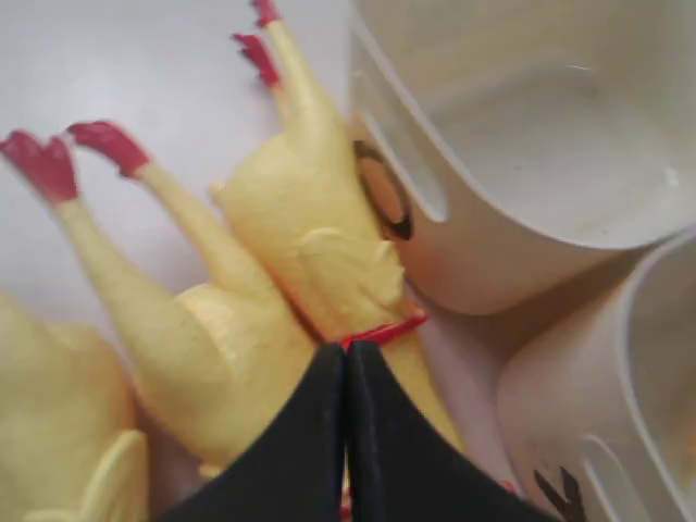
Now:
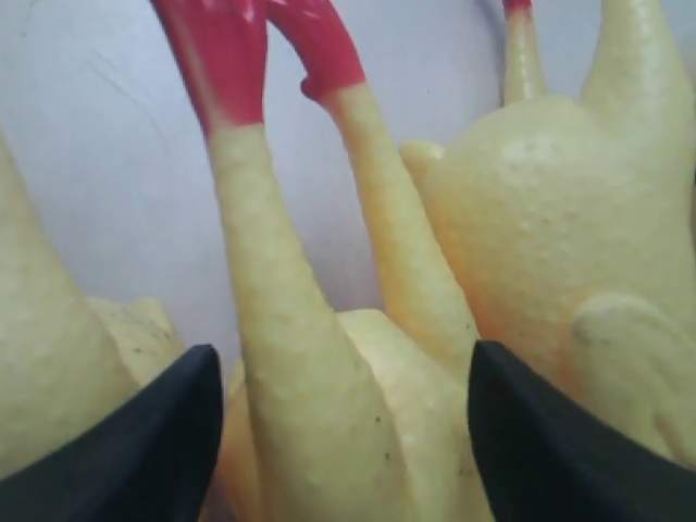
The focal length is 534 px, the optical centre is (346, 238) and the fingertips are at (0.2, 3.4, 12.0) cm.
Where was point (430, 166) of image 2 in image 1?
[220, 195]
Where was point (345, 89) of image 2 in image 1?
[137, 170]
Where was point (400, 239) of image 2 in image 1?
[202, 238]
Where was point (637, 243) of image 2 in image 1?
[320, 199]
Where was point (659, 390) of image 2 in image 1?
[355, 273]
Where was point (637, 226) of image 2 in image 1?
[318, 190]
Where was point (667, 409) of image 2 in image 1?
[363, 281]
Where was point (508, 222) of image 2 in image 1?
[256, 210]
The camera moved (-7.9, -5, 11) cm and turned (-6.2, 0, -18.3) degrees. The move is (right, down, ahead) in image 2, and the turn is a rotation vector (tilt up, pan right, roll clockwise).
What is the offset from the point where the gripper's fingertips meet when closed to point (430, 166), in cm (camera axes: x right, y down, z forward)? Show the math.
Same point in image 1: (220, 195)
Lens distortion: small
With the camera's turn undone = (220, 195) rotated by (6.2, 0, 18.3) degrees = (247, 99)
Shift in x = 247 - 430 = -183 px
Pixels from centre = 247 - 346 = -99 px
Depth = (focal length * move right - pixels from centre * move ahead) / shift = (534 * (-7.9) - (-99) * 11) / (-183) = (-4218.6 - (-1089)) / (-183) = -3129.6 / (-183) = 17.1 cm
Right of the camera = (x - centre x) * depth / focal length = (430 - 346) * 17.1 / 534 = 2.7 cm
Down from the camera = (y - centre y) * depth / focal length = (166 - 238) * 17.1 / 534 = -2.3 cm
From the fingertips = (right, down, depth) - fingertips = (2.7, -2.3, 17.1) - (0.2, 3.4, 12.0) = (2.5, -5.7, 5.1) cm
Between the fingers? no
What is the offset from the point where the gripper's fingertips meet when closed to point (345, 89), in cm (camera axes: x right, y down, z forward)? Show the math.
Same point in image 1: (137, 170)
Lens distortion: small
With the camera's turn undone = (137, 170) rotated by (6.2, 0, 18.3) degrees = (174, 47)
Shift in x = 174 - 345 = -171 px
Pixels from centre = 174 - 346 = -172 px
Depth = (focal length * move right - pixels from centre * move ahead) / shift = (534 * (-7.9) - (-172) * 11) / (-171) = (-4218.6 - (-1892)) / (-171) = -2326.6 / (-171) = 13.6 cm
Right of the camera = (x - centre x) * depth / focal length = (345 - 346) * 13.6 / 534 = 0.0 cm
Down from the camera = (y - centre y) * depth / focal length = (89 - 238) * 13.6 / 534 = -3.8 cm
From the fingertips = (right, down, depth) - fingertips = (0.0, -3.8, 13.6) - (0.2, 3.4, 12.0) = (-0.2, -7.2, 1.6) cm
Between the fingers? no
